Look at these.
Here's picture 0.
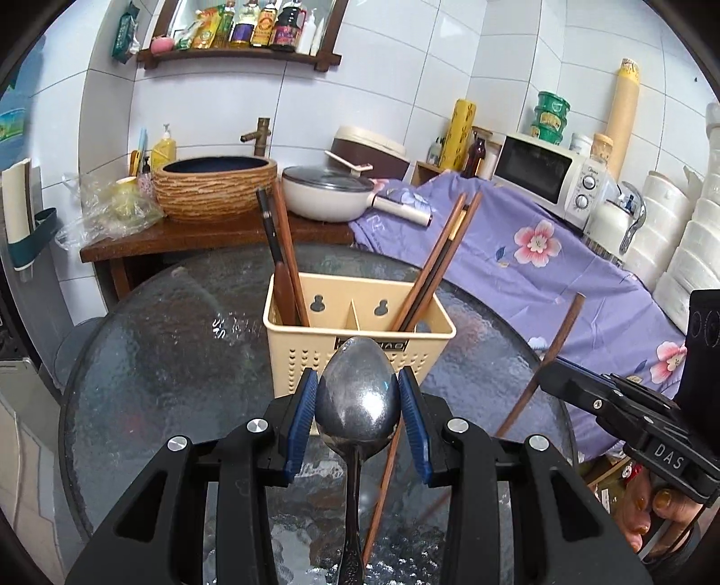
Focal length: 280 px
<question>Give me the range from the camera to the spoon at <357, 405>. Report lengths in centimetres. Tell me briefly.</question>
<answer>Roughly 10.4 centimetres.</answer>
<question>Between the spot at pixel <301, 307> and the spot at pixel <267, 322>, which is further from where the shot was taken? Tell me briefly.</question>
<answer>I'd go with the spot at pixel <301, 307>.</answer>
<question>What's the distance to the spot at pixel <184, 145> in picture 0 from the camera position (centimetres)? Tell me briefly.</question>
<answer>Roughly 75.0 centimetres from the viewpoint.</answer>
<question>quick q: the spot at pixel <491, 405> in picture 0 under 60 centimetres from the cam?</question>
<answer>yes</answer>
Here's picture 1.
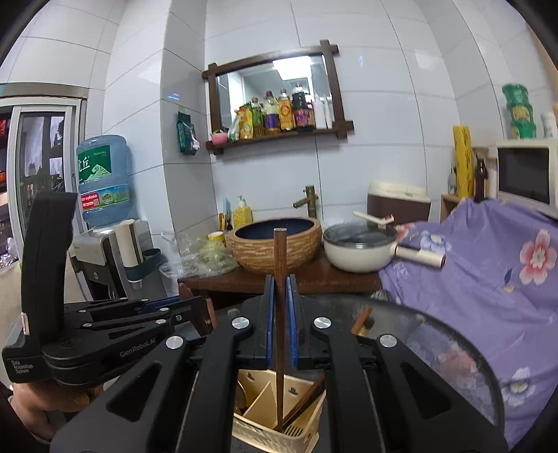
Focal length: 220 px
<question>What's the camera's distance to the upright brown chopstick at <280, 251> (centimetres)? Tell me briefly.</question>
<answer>It's about 12.2 centimetres away.</answer>
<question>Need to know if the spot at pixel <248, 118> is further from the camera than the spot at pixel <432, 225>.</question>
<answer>yes</answer>
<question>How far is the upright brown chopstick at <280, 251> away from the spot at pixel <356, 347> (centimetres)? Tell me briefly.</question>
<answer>Roughly 7.0 centimetres.</answer>
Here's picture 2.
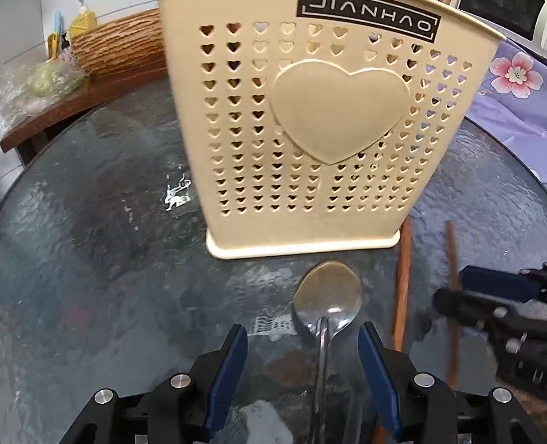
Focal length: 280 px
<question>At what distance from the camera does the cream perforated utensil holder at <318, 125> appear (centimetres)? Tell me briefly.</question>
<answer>Its depth is about 10.7 centimetres.</answer>
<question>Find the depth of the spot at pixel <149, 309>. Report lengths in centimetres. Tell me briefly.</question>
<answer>Roughly 14.9 centimetres.</answer>
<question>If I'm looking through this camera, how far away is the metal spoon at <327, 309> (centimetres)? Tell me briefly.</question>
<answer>About 14.2 centimetres from the camera.</answer>
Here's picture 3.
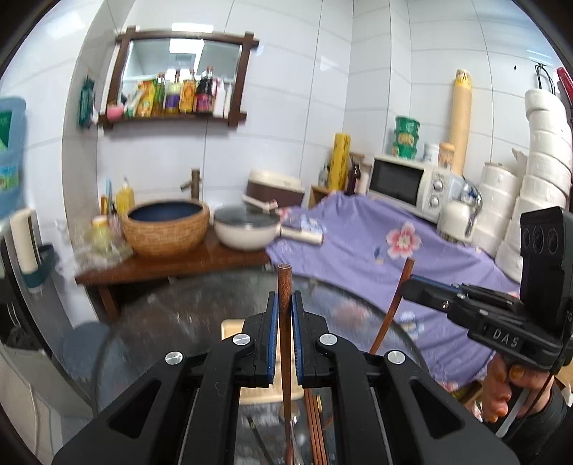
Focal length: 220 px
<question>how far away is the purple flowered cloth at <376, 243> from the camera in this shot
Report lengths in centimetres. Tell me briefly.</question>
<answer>I'd estimate 94.8 centimetres.</answer>
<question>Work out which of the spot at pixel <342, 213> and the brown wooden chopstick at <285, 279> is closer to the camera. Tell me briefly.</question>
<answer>I'd say the brown wooden chopstick at <285, 279>.</answer>
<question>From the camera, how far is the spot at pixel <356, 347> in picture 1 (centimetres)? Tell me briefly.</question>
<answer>6.4 centimetres from the camera.</answer>
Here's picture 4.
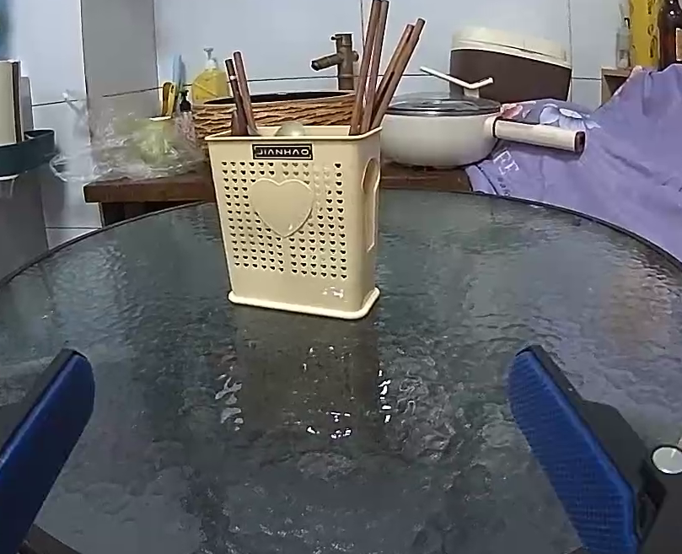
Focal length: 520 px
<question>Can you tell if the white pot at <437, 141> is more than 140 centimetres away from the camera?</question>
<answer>no</answer>
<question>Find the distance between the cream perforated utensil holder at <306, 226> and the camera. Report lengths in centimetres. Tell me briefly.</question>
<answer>The cream perforated utensil holder at <306, 226> sits about 42.6 centimetres away.</answer>
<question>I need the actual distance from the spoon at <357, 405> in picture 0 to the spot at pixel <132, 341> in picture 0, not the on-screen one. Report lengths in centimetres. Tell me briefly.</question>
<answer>roughly 37.9 centimetres</answer>
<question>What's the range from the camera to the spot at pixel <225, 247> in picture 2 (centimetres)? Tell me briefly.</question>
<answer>That's 16.9 centimetres.</answer>
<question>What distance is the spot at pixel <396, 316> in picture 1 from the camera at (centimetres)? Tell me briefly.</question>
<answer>It's about 45.3 centimetres away.</answer>
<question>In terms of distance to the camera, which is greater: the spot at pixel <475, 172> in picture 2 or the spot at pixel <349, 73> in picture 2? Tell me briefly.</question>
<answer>My answer is the spot at pixel <475, 172> in picture 2.</answer>
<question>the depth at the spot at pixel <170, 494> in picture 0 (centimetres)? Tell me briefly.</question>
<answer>It's roughly 4.4 centimetres from the lens.</answer>
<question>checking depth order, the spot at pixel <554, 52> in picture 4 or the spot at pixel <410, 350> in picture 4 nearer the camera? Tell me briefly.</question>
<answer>The spot at pixel <410, 350> in picture 4, I think.</answer>
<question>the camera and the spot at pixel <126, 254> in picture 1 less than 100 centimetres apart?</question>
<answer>yes</answer>
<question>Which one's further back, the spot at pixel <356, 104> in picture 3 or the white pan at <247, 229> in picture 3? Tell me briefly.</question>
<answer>Probably the spot at pixel <356, 104> in picture 3.</answer>
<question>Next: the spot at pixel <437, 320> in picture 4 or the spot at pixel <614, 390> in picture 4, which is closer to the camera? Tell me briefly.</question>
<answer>The spot at pixel <614, 390> in picture 4 is closest.</answer>
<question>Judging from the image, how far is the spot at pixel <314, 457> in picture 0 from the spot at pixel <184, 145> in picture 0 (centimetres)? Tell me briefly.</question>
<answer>It's about 108.2 centimetres.</answer>
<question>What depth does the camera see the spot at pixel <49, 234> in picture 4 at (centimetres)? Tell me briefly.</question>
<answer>It's about 112.0 centimetres away.</answer>
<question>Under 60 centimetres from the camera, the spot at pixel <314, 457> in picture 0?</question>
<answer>yes</answer>
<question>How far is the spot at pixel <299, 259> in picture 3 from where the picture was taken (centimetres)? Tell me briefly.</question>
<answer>Around 90.2 centimetres.</answer>
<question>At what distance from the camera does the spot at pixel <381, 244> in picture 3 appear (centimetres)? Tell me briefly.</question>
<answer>Roughly 92.6 centimetres from the viewpoint.</answer>
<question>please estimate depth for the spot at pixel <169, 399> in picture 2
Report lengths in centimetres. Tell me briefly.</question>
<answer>6.4 centimetres.</answer>
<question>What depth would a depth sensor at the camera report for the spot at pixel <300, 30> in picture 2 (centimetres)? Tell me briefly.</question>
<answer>About 7.6 centimetres from the camera.</answer>
